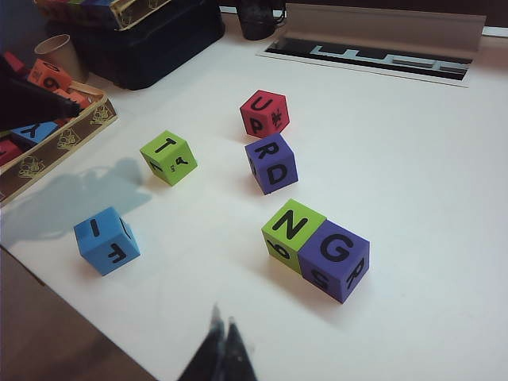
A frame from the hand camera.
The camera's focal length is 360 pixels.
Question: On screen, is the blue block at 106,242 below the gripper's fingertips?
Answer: no

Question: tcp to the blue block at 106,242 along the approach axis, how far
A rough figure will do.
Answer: 10 inches

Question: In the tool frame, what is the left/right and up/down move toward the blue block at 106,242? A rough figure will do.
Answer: 7 inches left and 7 inches down

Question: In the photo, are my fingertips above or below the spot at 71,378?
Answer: above

